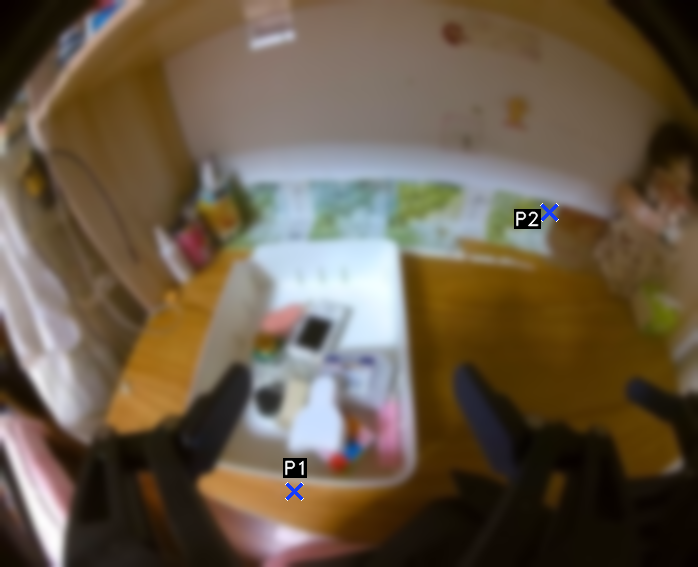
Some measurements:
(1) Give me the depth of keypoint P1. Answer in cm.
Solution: roughly 25.4 centimeters
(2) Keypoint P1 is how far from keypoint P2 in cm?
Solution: roughly 66.2 centimeters
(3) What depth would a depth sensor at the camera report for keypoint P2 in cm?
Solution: roughly 43.2 centimeters
